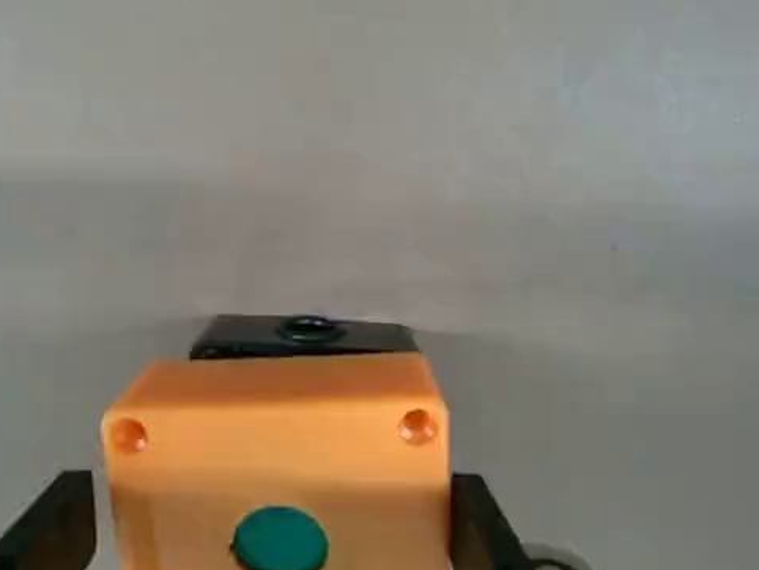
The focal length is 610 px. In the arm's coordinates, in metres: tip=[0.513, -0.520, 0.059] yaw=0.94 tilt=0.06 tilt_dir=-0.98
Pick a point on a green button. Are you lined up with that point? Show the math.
Green button: at (279, 544)
Spot straight below the gripper: (275, 482)
Gap right in the picture ~ 0.003 m
Gap up in the picture ~ -0.003 m
Picture right, in the arm's axes = (cos(yaw), sin(yaw)) = (cos(0.94), sin(0.94)) = (0.590, 0.808)
Picture up, in the arm's axes = (-sin(yaw), cos(yaw)) = (-0.808, 0.590)
Move = gap right * picture right + gap up * picture up = 0.003 * (0.590, 0.808) + (-0.003) * (-0.808, 0.590) = (0.004, 0.001) m
Goal = tip + move = (0.513, -0.520) + (0.004, 0.001) = (0.517, -0.519) m
Distance to move = sqrt(0.004**2 + 0.001**2) = 0.004 m
Lined up (within 0.02 m)? 0.004 < 0.02, so yes
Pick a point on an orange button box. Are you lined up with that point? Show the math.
Orange button box: at (279, 503)
Spot straight below the gripper: (275, 482)
Gap right in the picture ~ 0.003 m
Gap up in the picture ~ 0.007 m (measured parallel to the ground, though from here the point appears below the landing spot)
Picture right, in the arm's axes = (cos(yaw), sin(yaw)) = (cos(0.94), sin(0.94)) = (0.590, 0.808)
Picture up, in the arm's axes = (-sin(yaw), cos(yaw)) = (-0.808, 0.590)
Move = gap right * picture right + gap up * picture up = 0.003 * (0.590, 0.808) + 0.007 * (-0.808, 0.590) = (-0.004, 0.007) m
Goal = tip + move = (0.513, -0.520) + (-0.004, 0.007) = (0.509, -0.513) m
Distance to move = sqrt((-0.004)**2 + 0.007**2) = 0.008 m
Lined up (within 0.02 m)? 0.008 < 0.02, so yes
